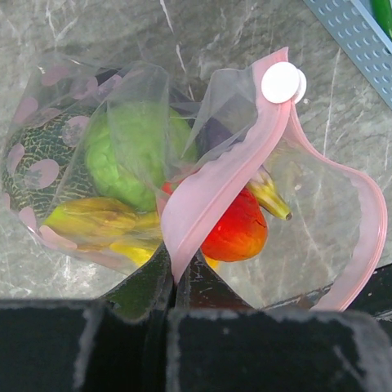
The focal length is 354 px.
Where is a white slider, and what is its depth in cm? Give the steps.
Position in the image: (282, 82)
Endpoints: (261, 82), (305, 82)
Apparent size = 305 - 261 = 44 px
Actual size ≈ 1.7 cm
Distance = focal length * actual size / apparent size = 354 * 1.7 / 44 = 13.7 cm
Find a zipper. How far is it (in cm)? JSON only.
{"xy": [211, 188], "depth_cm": 11.7}
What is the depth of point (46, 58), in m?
0.344
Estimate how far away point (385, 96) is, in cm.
37.3
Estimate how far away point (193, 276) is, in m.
0.096
